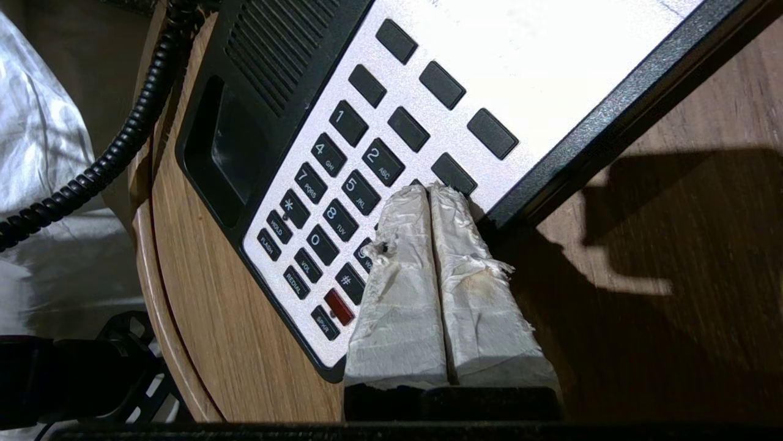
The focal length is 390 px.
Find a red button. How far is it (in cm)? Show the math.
Location: (333, 299)
Edges: (328, 293), (349, 322)
Size in the image = sqrt((349 - 328)^2 + (322 - 293)^2) = 36 px
Physical size: about 1.5 cm
Distance = focal length * physical size / size in the image = 390 * 1.5 / 36 = 16.2 cm
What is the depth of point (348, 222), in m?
0.149
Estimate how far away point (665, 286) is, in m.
0.131
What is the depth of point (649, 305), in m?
0.135
